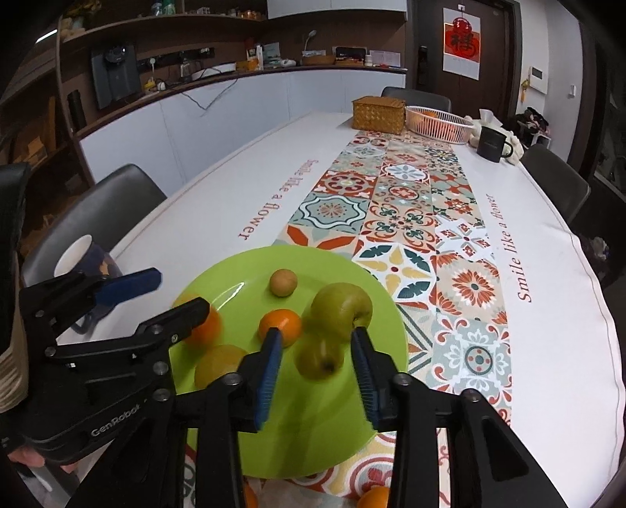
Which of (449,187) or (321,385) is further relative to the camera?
(449,187)

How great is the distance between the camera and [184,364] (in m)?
0.180

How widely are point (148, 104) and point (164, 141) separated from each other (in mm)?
199

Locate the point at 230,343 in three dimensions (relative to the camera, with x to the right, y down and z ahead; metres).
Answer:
(-0.079, 0.068, 0.204)

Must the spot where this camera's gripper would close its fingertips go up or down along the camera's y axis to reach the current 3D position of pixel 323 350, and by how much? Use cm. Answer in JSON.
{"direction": "down", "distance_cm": 2.2}

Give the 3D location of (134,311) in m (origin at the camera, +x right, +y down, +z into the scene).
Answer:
(-0.229, 0.053, 0.236)

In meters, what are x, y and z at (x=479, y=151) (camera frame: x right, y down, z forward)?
(0.512, -0.371, 0.568)

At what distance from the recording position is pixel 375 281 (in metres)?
0.225

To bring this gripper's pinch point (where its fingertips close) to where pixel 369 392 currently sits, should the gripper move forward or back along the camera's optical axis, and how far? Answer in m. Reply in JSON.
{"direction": "back", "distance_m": 0.056}

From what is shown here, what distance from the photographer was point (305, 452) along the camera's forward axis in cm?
12.9

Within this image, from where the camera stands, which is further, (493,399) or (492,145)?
(492,145)

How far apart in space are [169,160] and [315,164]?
2.610 feet

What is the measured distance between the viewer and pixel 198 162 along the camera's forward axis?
1.010 meters

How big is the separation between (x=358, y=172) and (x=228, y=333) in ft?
1.228

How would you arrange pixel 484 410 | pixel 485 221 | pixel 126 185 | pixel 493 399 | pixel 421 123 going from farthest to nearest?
pixel 421 123, pixel 126 185, pixel 485 221, pixel 493 399, pixel 484 410

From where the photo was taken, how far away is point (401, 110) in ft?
1.942

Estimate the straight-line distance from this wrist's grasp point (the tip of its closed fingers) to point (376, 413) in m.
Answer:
0.069

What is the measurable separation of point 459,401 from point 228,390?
77mm

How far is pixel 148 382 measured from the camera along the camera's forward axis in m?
0.068

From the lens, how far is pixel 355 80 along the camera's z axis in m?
1.345

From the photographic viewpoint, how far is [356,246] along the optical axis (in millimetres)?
291

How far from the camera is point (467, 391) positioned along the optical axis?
6.2 centimetres

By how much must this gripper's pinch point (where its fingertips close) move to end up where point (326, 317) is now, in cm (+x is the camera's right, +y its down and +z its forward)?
(0.6, 0.0, 4.7)

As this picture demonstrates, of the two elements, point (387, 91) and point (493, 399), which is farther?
point (387, 91)

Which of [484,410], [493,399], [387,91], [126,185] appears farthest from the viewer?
[387,91]

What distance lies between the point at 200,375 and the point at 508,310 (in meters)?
0.311

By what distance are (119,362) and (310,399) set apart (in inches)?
5.45
